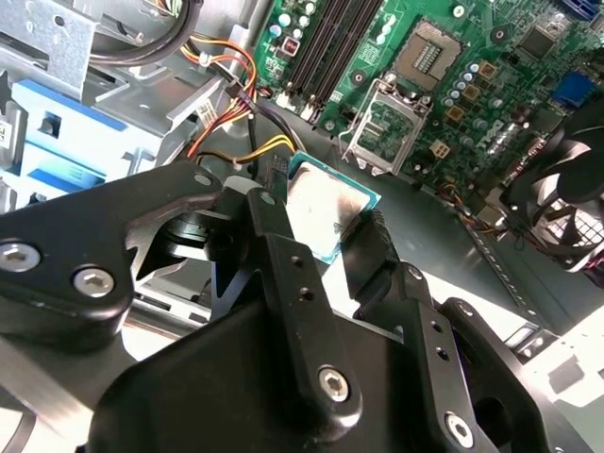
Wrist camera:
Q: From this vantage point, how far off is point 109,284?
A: 6.5 cm.
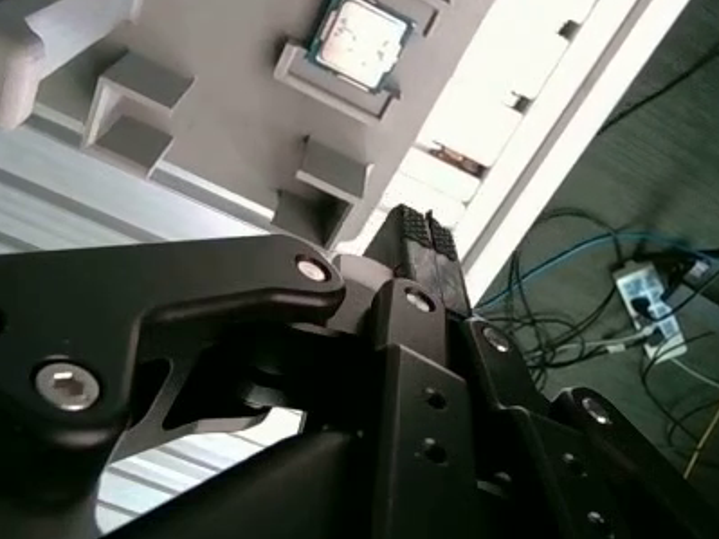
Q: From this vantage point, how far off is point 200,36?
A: 33.7 cm.
